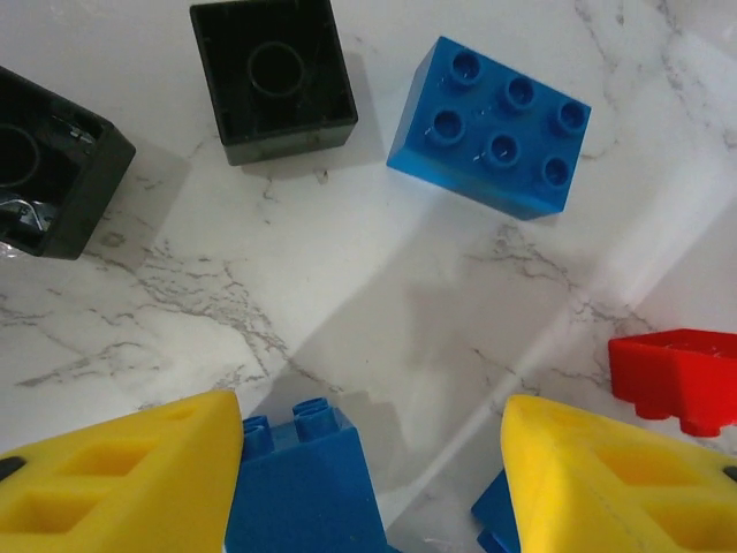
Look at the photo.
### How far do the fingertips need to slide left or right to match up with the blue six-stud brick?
right by 0.030 m

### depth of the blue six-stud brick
0.117 m

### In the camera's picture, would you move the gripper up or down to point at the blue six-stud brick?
up

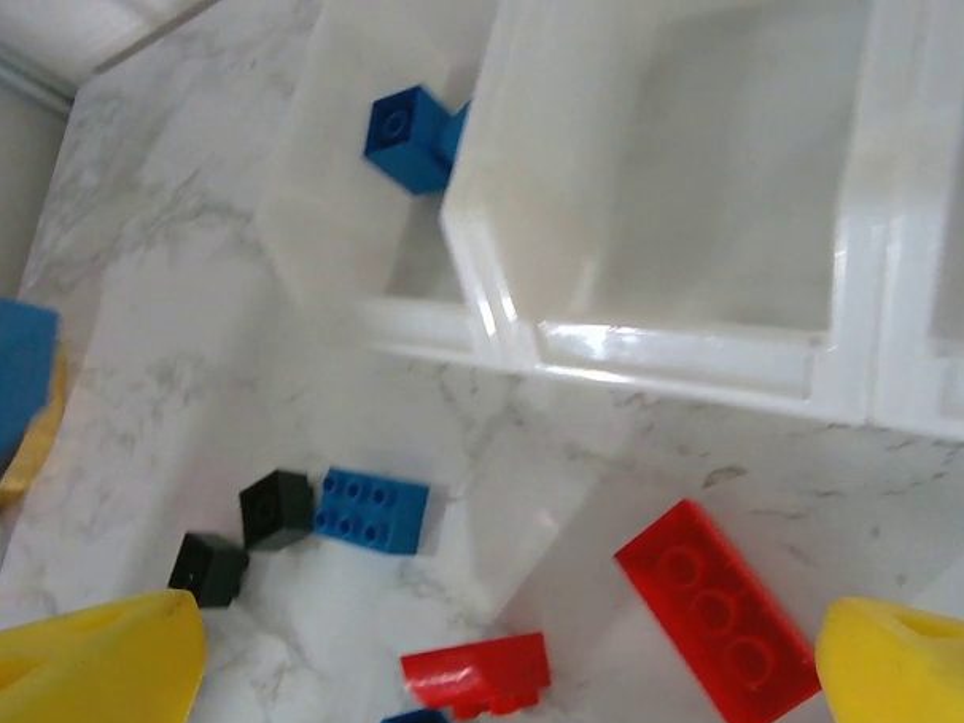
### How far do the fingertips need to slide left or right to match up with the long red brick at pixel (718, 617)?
right by 0.063 m

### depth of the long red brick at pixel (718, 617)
0.190 m

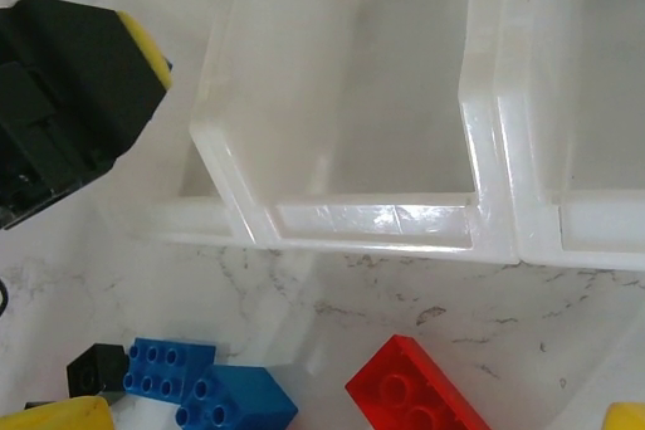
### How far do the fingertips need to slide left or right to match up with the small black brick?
left by 0.155 m

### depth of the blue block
0.211 m

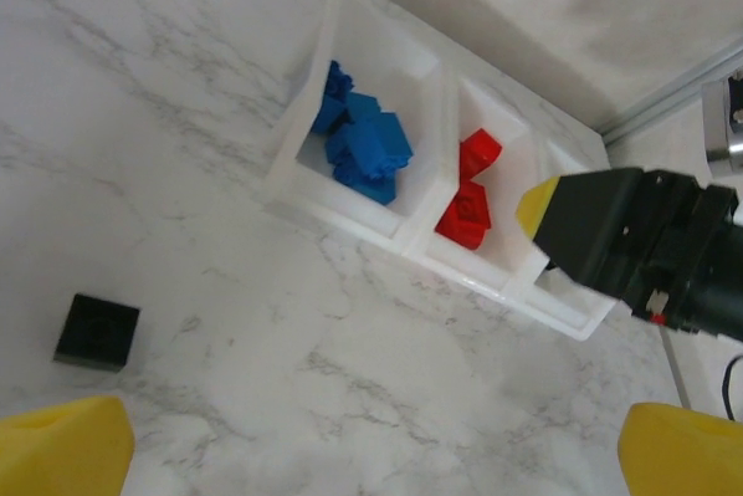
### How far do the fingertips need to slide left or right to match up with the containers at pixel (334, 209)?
left by 0.031 m

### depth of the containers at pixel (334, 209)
0.349 m

